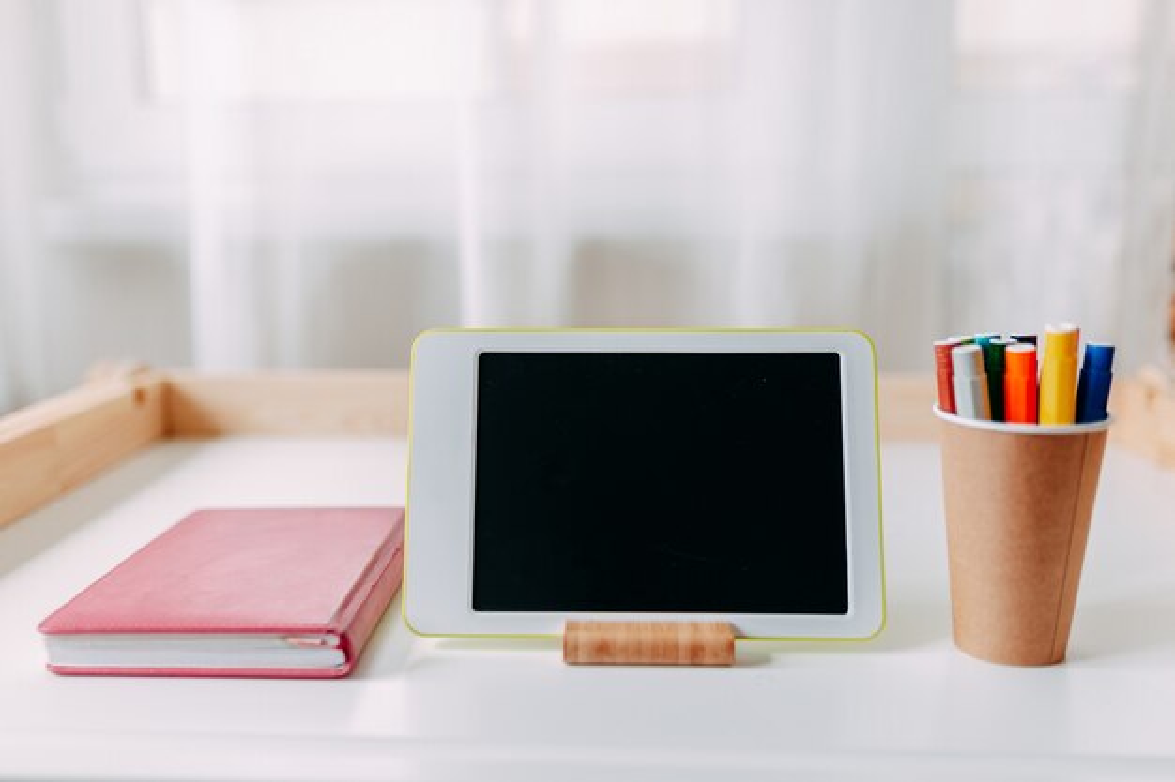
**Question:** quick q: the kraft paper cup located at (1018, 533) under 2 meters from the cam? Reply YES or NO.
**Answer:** YES.

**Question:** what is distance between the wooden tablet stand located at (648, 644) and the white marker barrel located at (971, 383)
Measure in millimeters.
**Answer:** That's roughly 177 millimeters.

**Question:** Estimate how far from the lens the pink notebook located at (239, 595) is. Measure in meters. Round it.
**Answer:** That's 0.80 meters.

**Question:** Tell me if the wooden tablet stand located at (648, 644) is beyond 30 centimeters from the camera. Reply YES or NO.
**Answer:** YES.

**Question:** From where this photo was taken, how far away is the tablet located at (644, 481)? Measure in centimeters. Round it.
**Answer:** 81 centimeters or so.

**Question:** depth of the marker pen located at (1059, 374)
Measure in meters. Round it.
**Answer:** Estimated at 0.76 meters.

